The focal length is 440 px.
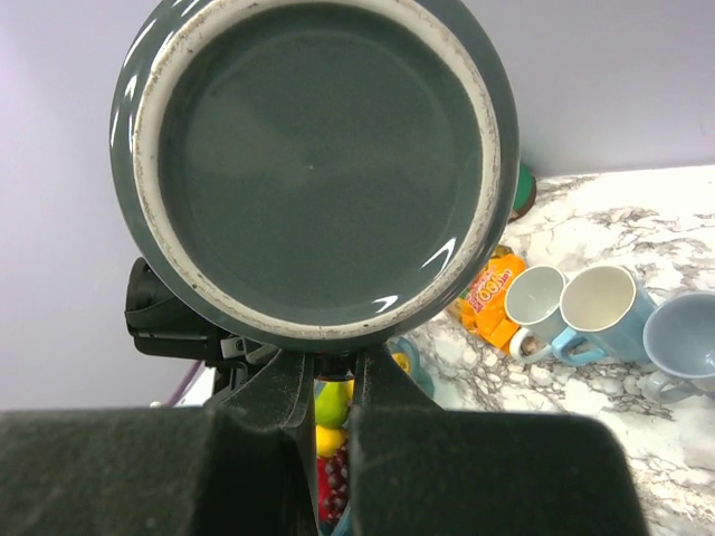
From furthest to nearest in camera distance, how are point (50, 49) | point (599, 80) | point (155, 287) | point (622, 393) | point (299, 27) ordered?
point (50, 49)
point (599, 80)
point (622, 393)
point (155, 287)
point (299, 27)

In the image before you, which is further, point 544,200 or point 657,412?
point 544,200

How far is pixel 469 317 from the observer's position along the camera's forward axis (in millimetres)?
682

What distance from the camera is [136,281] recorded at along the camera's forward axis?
28.2 centimetres

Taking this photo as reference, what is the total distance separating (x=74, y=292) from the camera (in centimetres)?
69.9

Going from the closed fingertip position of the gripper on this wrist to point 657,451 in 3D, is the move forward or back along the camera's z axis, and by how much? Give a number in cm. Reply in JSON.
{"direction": "forward", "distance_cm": 30.3}

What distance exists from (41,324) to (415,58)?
808 millimetres

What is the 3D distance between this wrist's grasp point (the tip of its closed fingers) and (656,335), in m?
0.411

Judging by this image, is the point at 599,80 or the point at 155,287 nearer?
the point at 155,287

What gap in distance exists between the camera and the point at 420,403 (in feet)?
0.259

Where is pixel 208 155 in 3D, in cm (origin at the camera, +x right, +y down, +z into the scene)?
(-3.2, -2.4, 9.1)

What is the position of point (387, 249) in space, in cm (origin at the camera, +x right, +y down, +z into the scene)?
(0.6, -0.5, 9.7)

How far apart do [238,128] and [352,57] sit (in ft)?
0.090

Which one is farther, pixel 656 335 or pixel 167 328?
pixel 656 335

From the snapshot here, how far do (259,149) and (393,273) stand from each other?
0.039 metres

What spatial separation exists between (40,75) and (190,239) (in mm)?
739

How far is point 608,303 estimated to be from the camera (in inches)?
19.25

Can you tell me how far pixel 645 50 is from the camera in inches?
18.79

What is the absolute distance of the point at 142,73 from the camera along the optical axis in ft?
0.267

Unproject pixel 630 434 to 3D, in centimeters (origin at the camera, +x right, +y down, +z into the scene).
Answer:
(29.8, 18.2, 47.8)

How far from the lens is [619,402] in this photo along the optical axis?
504 mm

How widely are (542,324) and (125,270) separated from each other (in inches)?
25.25

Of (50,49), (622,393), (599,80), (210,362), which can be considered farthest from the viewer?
(50,49)

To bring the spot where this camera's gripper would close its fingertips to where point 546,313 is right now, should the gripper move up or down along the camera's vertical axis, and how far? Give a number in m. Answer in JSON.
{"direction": "down", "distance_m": 0.037}

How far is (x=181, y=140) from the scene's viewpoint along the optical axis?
0.295ft

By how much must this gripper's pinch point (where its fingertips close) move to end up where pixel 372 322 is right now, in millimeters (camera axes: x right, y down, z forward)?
(9, -8, -52)

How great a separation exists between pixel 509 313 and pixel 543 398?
0.121 metres
